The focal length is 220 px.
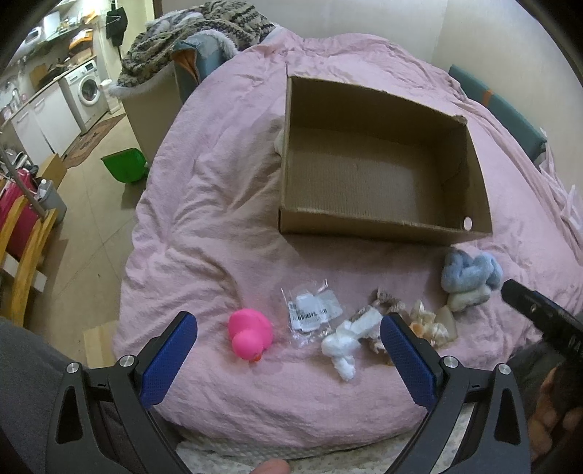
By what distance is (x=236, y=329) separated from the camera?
0.201m

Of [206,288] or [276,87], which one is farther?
[276,87]

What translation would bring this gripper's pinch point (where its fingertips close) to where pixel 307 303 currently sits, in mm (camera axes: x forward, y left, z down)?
(94, -19, 22)

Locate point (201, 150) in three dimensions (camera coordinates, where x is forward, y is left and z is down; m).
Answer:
(0.344, 0.152, -0.170)

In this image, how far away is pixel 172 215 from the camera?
11.98 inches

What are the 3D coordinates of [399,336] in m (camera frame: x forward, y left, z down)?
(0.084, -0.049, 0.039)

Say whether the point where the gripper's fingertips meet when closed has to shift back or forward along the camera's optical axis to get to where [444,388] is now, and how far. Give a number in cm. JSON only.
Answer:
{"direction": "back", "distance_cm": 8.1}

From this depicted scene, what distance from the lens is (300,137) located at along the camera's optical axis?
317 mm

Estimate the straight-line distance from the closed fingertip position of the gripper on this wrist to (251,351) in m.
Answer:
0.084

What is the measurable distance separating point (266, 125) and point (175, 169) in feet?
0.628

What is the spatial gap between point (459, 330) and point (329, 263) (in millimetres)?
192

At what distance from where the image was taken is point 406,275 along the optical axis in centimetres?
25.7

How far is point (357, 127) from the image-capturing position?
30.5 centimetres

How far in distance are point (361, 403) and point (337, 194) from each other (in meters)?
0.258

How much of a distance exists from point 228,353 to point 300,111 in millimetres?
323

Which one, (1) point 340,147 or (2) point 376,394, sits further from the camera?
(1) point 340,147

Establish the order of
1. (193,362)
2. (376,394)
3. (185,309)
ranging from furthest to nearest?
(185,309) > (193,362) > (376,394)

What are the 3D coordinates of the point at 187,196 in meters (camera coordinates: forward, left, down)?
(0.309, 0.152, -0.077)

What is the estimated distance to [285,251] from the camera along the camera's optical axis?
257 millimetres

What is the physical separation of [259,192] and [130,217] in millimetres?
920

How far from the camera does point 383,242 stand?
0.919ft

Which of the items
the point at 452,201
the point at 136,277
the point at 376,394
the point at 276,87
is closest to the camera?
the point at 376,394

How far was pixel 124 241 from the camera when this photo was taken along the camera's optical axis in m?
0.819

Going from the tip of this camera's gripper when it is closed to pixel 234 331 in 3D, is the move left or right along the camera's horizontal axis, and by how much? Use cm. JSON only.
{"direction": "left", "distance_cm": 5.2}

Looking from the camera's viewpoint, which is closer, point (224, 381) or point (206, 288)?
point (224, 381)

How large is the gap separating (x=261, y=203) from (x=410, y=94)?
36.31 inches

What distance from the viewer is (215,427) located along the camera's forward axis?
0.498 feet
